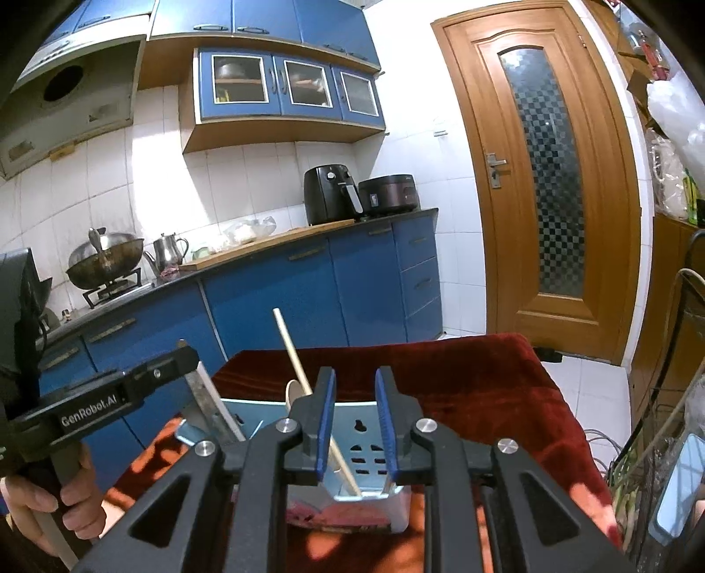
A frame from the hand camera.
At what distance from the camera does the dark red cloth at (484, 375) appear? If something is missing from the image, reply "none". -> roughly 13.2 inches
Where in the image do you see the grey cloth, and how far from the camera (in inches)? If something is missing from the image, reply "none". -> none
At which pixel can you see the light blue slotted utensil holder, and how far away, in inches? If something is missing from the image, reply "none". -> (250, 410), 8.6 inches
please estimate depth for the spot at (480, 353) -> roughly 15.1 inches
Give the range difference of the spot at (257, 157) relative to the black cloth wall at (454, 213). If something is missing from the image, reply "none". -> none
